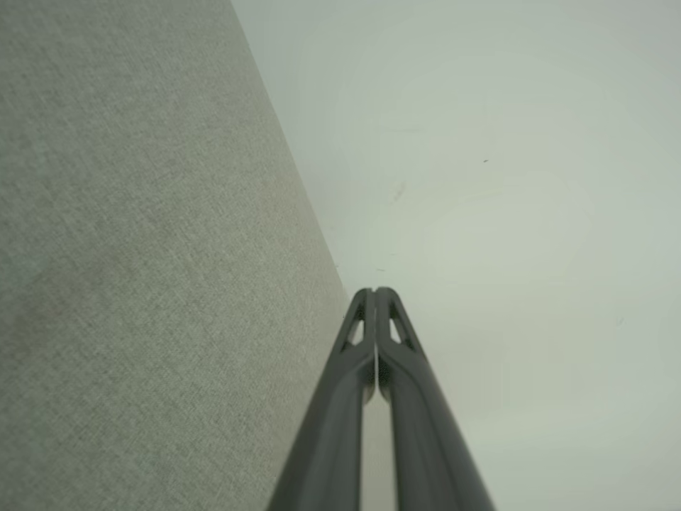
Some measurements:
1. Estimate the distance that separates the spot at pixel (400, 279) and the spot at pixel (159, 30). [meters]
Approximately 0.540 meters
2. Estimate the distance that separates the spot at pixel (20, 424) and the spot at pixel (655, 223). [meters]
Approximately 0.721 meters
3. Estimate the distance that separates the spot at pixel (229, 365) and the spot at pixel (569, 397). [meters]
Approximately 0.792 meters
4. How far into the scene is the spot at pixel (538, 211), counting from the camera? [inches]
Approximately 21.4 inches
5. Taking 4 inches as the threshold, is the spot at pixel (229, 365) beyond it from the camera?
Yes
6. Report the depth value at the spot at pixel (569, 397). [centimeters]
Approximately 70.7 centimeters
